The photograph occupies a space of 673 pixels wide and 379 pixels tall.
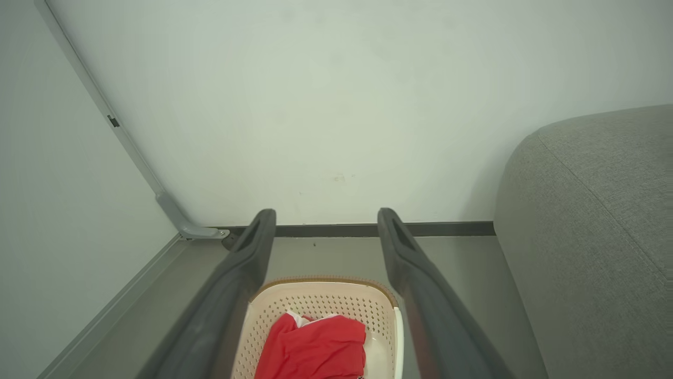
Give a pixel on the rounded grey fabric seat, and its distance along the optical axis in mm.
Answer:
(589, 274), 258 mm

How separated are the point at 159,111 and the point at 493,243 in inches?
37.73

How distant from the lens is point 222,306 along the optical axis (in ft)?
0.225

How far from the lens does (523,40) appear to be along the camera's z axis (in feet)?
1.373

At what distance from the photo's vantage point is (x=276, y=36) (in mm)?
513

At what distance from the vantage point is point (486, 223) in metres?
0.655

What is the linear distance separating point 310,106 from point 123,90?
1.782 ft

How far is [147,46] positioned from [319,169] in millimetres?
505

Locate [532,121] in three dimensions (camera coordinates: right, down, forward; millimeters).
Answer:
(381, -175, 490)

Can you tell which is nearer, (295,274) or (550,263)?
(550,263)

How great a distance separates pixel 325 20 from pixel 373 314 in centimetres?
57.6

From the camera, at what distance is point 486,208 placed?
63.0 cm

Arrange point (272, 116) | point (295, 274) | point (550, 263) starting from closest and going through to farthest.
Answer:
point (550, 263), point (272, 116), point (295, 274)

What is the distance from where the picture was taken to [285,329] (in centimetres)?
53.0

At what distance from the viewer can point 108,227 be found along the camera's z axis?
0.703m

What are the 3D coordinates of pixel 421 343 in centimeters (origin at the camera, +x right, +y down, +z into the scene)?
(2.3, 3.6, 6.8)

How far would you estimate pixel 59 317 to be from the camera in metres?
0.588

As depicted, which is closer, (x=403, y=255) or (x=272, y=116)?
(x=403, y=255)
